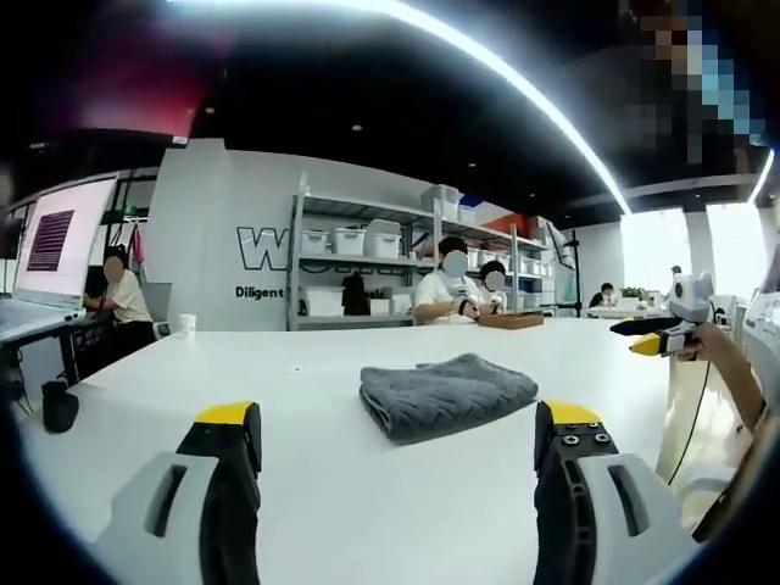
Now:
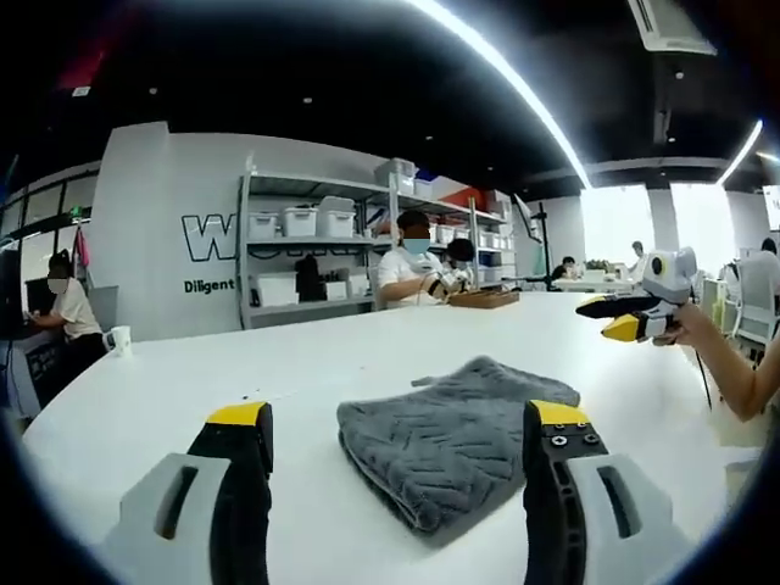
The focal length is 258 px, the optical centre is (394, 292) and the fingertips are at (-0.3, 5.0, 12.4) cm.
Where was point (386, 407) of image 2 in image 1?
[394, 373]
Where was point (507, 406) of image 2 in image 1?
[476, 383]
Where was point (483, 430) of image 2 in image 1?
[450, 389]
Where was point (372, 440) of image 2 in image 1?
[379, 385]
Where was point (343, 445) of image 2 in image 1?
[360, 393]
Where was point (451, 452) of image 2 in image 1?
[424, 395]
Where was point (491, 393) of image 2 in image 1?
[468, 374]
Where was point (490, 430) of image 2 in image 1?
[456, 390]
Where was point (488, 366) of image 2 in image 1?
[472, 359]
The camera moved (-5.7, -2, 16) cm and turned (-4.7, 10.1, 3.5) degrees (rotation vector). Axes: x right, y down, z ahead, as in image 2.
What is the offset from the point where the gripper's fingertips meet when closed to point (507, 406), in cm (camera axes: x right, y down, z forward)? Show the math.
Match in image 1: (476, 383)
Lens distortion: too large to triangulate
Depth by eye ~ 24.1 cm
Right of the camera ~ 12.3 cm
Down from the camera ~ 12.3 cm
From the fingertips = (right, down, depth) - fingertips = (12.3, 12.3, 24.1) - (-0.3, 5.0, 12.4) = (12.6, 7.3, 11.7) cm
Is that point where the fingertips would close? no
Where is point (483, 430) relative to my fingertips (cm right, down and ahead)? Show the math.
Match in image 1: (450, 389)
Lens distortion: too large to triangulate
Depth by eye ~ 20.0 cm
Right of the camera ~ 8.0 cm
Down from the camera ~ 12.5 cm
From the fingertips = (right, down, depth) - fingertips = (8.0, 12.5, 20.0) - (-0.3, 5.0, 12.4) = (8.3, 7.5, 7.6) cm
Is that point where the fingertips would close? no
